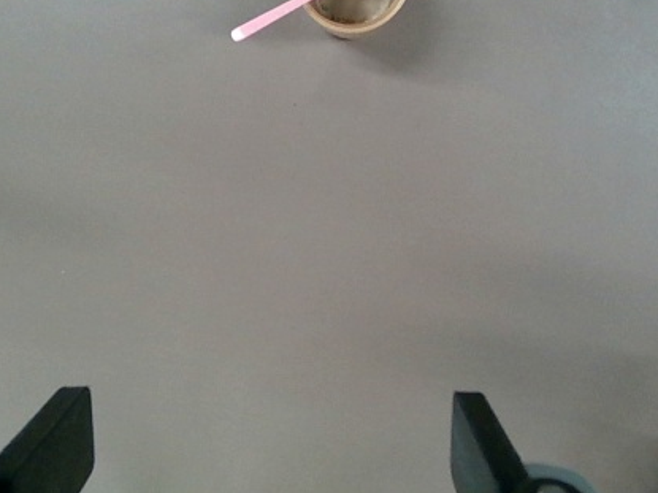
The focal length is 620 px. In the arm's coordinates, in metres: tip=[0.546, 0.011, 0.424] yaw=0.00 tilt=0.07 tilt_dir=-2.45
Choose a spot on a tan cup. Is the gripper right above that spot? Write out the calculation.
Tan cup: pixel (365, 3)
Where the gripper would land: (326, 173)
Gap right in the image: about 0.035 m
Gap up in the image: about 0.153 m
Image right, in the arm's axes = (cos(yaw), sin(yaw)) = (cos(0.00), sin(0.00)) = (1.000, 0.000)
Image up, in the arm's axes = (-sin(yaw), cos(yaw)) = (0.000, 1.000)
Move = gap right * image right + gap up * image up = 0.035 * (1.000, 0.000) + 0.153 * (0.000, 1.000) = (0.035, 0.153) m
Target = tip + move = (0.546, 0.011) + (0.035, 0.153) = (0.581, 0.164) m
Length of the move = sqrt(0.035^2 + 0.153^2) = 0.157 m
Lined up (within 0.02 m)? 0.157 >= 0.02, so no
